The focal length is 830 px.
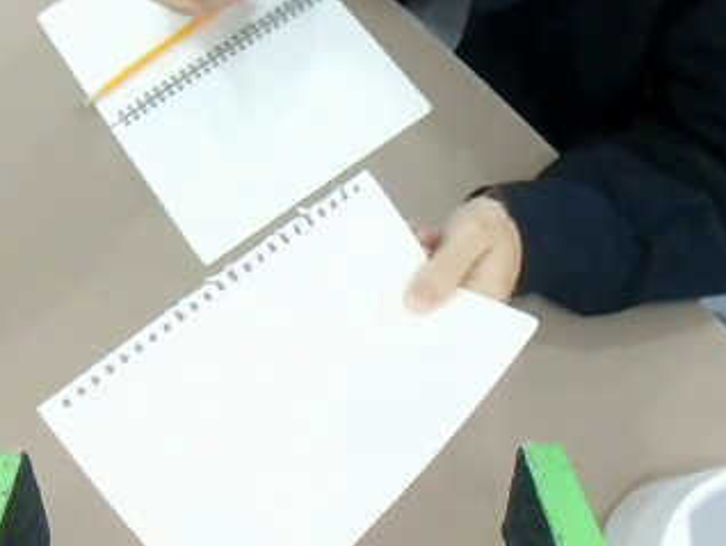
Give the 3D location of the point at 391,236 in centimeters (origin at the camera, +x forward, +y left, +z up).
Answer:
(60.8, -2.1, 2.7)

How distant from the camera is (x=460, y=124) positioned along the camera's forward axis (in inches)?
24.97

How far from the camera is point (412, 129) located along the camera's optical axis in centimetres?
63.6

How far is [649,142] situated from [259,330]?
31.3 cm

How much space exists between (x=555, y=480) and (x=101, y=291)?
54.5cm

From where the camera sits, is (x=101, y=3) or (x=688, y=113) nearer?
(x=688, y=113)

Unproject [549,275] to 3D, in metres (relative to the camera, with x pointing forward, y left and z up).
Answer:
(0.544, -0.124, -0.002)

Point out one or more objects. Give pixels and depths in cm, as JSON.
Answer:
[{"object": "paper", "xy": [281, 405], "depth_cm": 57.7}]

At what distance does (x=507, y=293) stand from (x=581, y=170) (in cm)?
10.1

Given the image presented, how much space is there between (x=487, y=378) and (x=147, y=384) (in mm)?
246

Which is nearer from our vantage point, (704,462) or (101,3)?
(704,462)

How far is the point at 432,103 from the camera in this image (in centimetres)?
64.1

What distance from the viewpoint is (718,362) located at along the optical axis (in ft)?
1.84

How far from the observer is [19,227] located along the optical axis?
640 millimetres

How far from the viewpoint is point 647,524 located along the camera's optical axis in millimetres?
477

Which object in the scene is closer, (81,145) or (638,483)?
(638,483)

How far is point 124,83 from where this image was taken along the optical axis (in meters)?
0.67

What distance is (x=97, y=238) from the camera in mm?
630
